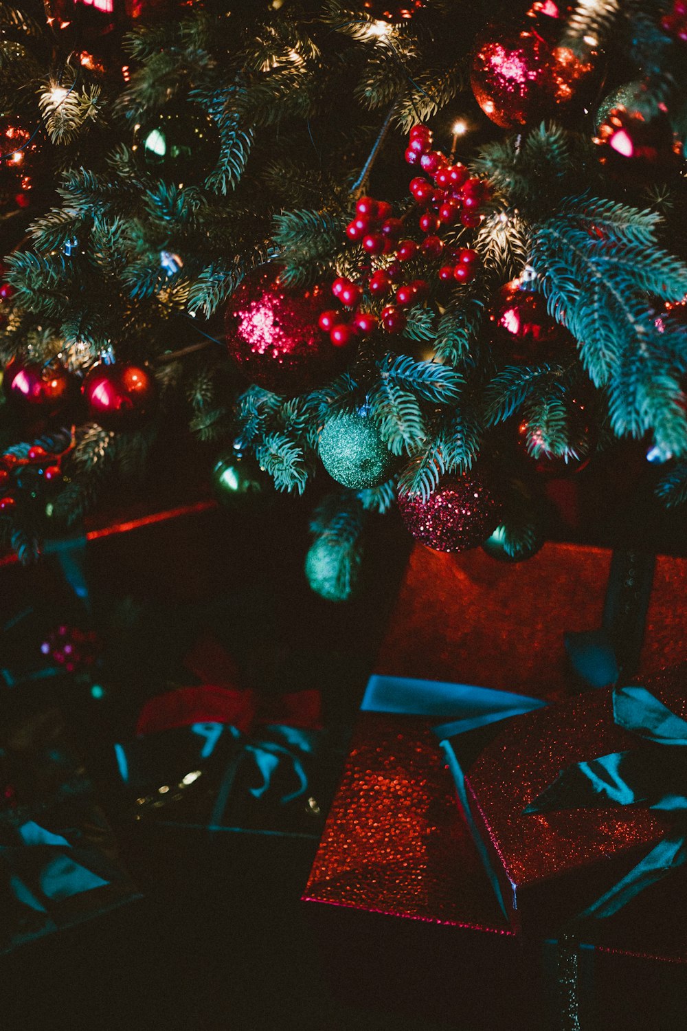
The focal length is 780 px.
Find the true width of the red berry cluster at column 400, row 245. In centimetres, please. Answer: 9.6 cm
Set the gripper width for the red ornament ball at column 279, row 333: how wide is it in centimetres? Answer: 9.6 cm
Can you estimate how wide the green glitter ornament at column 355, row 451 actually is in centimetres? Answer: 6.6 cm
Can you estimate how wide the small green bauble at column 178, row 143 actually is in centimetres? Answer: 6.7 cm
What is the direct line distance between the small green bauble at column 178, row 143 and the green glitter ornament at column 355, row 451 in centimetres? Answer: 28.1 cm
